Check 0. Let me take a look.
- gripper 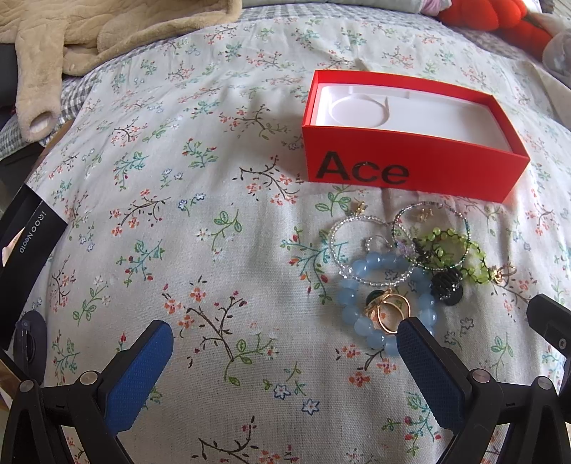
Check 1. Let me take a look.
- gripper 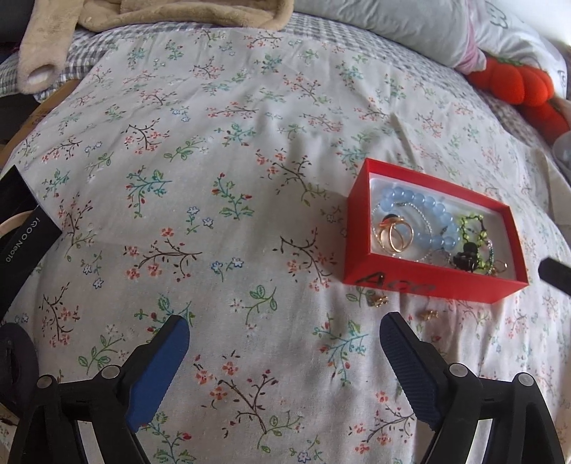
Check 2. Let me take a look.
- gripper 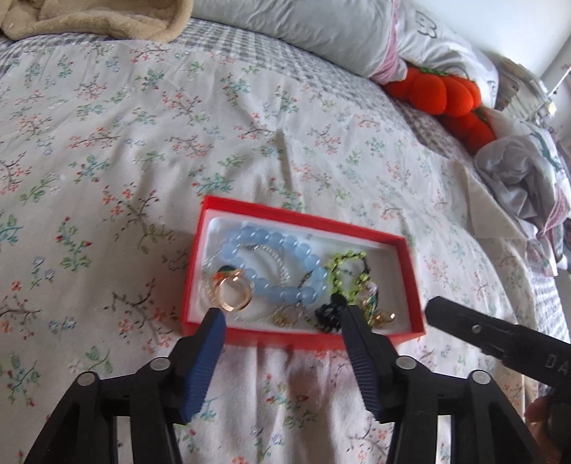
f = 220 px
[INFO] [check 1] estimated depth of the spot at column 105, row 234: 187 mm
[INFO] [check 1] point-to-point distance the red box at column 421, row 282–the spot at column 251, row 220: 151 mm
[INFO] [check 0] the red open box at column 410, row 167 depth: 170 mm
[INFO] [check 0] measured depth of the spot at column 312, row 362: 138 mm
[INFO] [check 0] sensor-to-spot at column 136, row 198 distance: 212 mm
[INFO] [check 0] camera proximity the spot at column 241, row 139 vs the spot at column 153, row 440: the spot at column 153, row 440
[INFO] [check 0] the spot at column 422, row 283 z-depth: 157 mm
